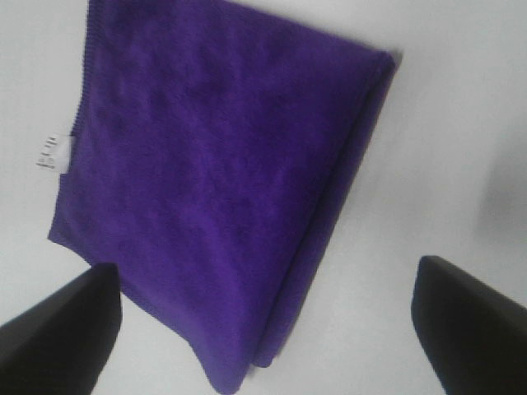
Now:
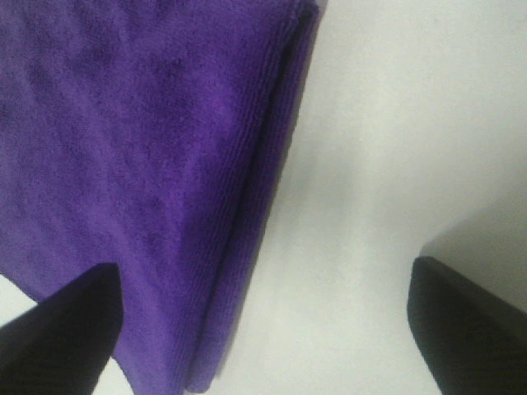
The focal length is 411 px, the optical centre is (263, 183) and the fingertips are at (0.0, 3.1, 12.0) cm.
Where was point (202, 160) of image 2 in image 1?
[292, 170]
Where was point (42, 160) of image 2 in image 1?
[148, 164]
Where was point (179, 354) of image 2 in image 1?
[254, 329]
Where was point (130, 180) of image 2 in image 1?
[225, 184]
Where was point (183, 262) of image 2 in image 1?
[266, 251]
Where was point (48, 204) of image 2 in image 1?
[148, 201]
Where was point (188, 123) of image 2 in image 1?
[283, 141]
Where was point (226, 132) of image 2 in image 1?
[315, 150]
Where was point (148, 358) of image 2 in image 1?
[222, 334]
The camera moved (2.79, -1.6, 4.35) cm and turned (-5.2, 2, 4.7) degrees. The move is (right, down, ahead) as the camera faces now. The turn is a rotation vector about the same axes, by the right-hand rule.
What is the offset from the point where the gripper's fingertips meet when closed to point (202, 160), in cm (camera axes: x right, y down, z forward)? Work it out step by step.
In image 1: (292, 170)
Lens distortion: small
With the camera's turn undone = (292, 170) rotated by (5.2, -2, -4.7) degrees = (275, 131)
Disparity in x = 275 - 202 = 73 px
Pixels from centre = 275 - 263 = 12 px
Depth = (focal length * move right - pixels from centre * move ahead) / disparity = (411 * 2.79 - 12 * 4.35) / 73 = (1146.69 - 52.2) / 73 = 1094.49 / 73 = 15.0 cm
Right of the camera = (x - centre x) * depth / focal length = (202 - 263) * 15.0 / 411 = -2.2 cm
Down from the camera = (y - centre y) * depth / focal length = (160 - 183) * 15.0 / 411 = -0.8 cm
Offset = (right, down, depth) - fingertips = (-2.2, -0.8, 15.0) - (0.0, 3.1, 12.0) = (-2.2, -3.9, 3.0) cm
Between the fingers? no
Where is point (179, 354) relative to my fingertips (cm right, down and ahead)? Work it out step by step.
In image 1: (254, 329)
Lens distortion: small
With the camera's turn undone = (254, 329) rotated by (5.2, -2, -4.7) degrees = (250, 289)
Disparity in x = 250 - 179 = 71 px
Pixels from centre = 250 - 263 = -13 px
Depth = (focal length * move right - pixels from centre * move ahead) / disparity = (411 * 2.79 - (-13) * 4.35) / 71 = (1146.69 - (-56.55)) / 71 = 1203.24 / 71 = 16.9 cm
Right of the camera = (x - centre x) * depth / focal length = (179 - 263) * 16.9 / 411 = -3.5 cm
Down from the camera = (y - centre y) * depth / focal length = (354 - 183) * 16.9 / 411 = 7.0 cm
Offset = (right, down, depth) - fingertips = (-3.5, 7.0, 16.9) - (0.0, 3.1, 12.0) = (-3.5, 3.9, 4.9) cm
Between the fingers? no
